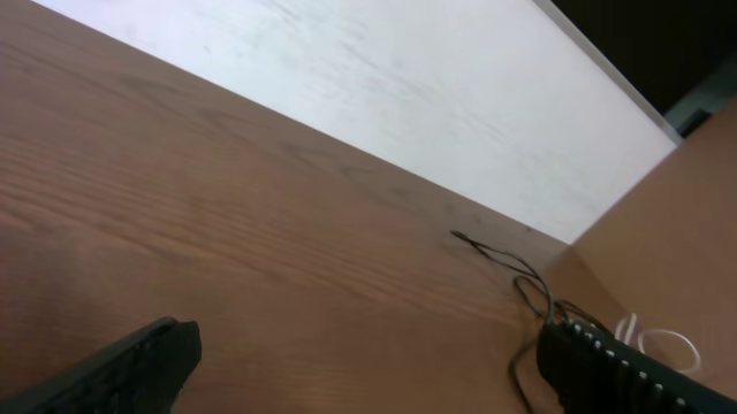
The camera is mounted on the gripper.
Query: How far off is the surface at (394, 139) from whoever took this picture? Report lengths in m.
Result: Close to 0.678 m.
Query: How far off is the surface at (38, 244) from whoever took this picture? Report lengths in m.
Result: Close to 0.238 m.
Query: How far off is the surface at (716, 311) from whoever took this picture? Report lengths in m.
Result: Close to 0.757 m.
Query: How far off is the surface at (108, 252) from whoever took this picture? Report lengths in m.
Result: Close to 0.262 m.
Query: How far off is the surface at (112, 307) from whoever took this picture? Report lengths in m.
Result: Close to 0.236 m.
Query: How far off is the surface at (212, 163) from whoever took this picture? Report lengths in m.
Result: Close to 0.404 m.
